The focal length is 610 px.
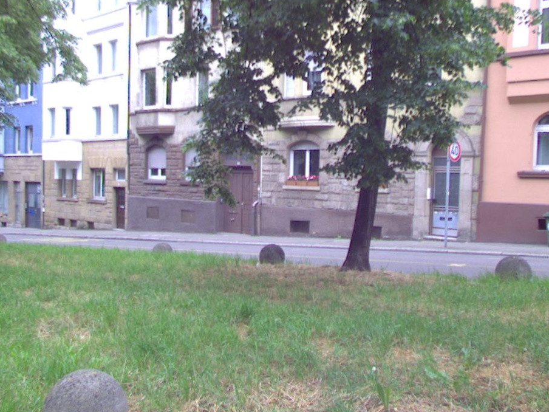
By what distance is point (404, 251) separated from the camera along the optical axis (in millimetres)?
17122

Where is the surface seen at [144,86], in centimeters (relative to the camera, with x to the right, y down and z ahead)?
(-617, -550, 2855)

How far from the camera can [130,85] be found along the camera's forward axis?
97.3ft

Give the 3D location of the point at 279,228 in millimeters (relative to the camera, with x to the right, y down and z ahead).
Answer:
(155, 857, 23364)

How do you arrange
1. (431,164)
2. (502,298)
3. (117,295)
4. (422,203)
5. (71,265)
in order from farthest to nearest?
(422,203) → (71,265) → (431,164) → (117,295) → (502,298)

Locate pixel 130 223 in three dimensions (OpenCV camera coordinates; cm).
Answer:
(-711, 85, 2972)

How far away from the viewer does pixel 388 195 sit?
20.3 meters

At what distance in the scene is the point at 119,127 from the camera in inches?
1196

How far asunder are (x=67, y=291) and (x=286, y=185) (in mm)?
15668

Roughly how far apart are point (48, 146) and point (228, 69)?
27.3m

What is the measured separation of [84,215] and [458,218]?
21.1 meters

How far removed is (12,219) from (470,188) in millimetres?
30257

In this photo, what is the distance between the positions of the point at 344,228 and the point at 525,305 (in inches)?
592

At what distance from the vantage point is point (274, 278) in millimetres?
8683

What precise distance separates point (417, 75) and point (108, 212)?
25.7m

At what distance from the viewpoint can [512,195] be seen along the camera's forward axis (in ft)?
57.7

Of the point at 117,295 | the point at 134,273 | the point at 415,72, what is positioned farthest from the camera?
the point at 134,273

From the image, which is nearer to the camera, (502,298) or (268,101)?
(502,298)

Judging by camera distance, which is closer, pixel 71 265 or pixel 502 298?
pixel 502 298

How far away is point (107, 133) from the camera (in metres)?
31.1

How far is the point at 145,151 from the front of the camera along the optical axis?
29.0 m

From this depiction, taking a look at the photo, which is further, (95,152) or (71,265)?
(95,152)

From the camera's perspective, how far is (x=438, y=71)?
291 inches
